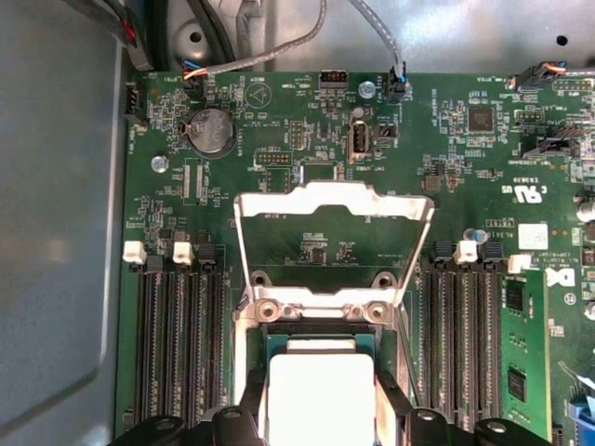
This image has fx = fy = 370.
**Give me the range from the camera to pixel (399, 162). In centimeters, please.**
about 16.6cm

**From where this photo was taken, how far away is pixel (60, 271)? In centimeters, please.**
about 12.9cm

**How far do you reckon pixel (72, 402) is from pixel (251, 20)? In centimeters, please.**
about 19.1cm

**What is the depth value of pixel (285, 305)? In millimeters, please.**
about 156mm

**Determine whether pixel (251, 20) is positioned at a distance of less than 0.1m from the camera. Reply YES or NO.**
NO

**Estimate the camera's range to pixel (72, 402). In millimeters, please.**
about 135mm

